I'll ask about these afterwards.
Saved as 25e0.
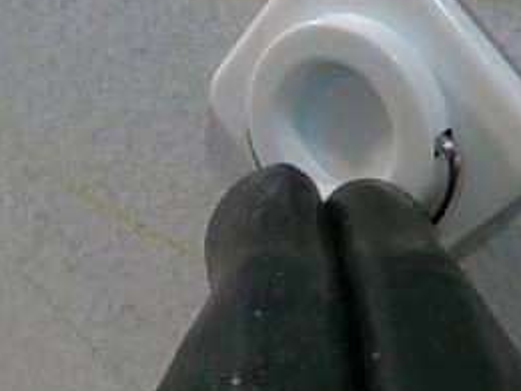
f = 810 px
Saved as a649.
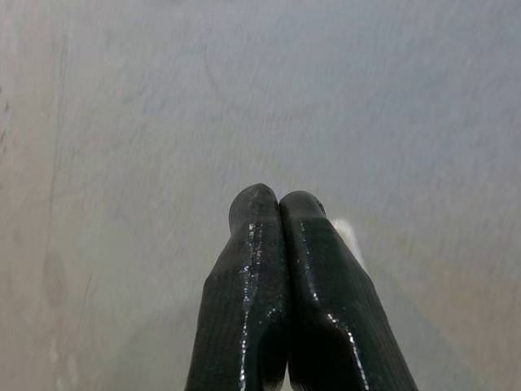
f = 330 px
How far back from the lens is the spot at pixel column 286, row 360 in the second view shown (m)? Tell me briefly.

Around 0.062m.

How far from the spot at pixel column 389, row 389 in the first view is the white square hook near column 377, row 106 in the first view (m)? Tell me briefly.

I get 0.055m.

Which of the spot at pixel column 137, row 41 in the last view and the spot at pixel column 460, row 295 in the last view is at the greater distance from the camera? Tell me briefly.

The spot at pixel column 137, row 41 in the last view is more distant.

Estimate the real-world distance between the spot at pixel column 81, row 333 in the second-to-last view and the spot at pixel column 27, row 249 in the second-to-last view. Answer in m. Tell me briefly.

0.024m

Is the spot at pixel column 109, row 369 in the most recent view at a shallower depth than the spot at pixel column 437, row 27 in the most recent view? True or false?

false

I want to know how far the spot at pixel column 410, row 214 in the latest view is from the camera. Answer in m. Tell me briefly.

Depth: 0.129m.

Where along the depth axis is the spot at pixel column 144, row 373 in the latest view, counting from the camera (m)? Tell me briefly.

It's about 0.235m away.

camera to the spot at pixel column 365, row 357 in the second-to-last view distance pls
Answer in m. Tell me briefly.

Close to 0.069m.

